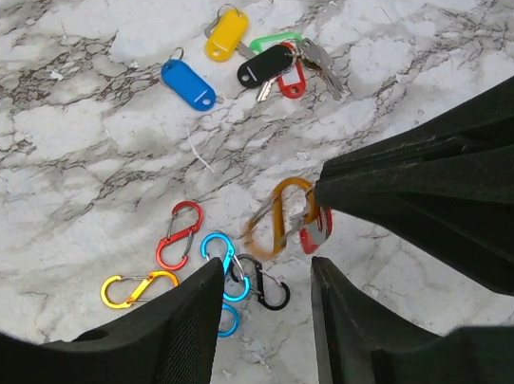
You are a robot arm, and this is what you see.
Prompt: How far must you still advance to be level with the yellow key (centimetres)?
Response: 22.5

Prompt: how far forward along the gripper's axis is the black tag relative to the finger tips
Report lengths in centimetres.
Response: 21.0

Prompt: How far do the fingertips need to slide left or right to match up with the black tag (centimetres)? Positive means right.
Response: 0.2

Prompt: Should you shift left or right to be lined up with the orange clip at (145, 280)?
Response: left

Prompt: how far left or right do the fingers have to go to be in line with the yellow key
Report lengths in centimetres. Use signs: + is right.
Response: -3.9

Prompt: So how far away from us is the orange clip at (145, 280) in this picture (centimetres)?
Response: 25.2

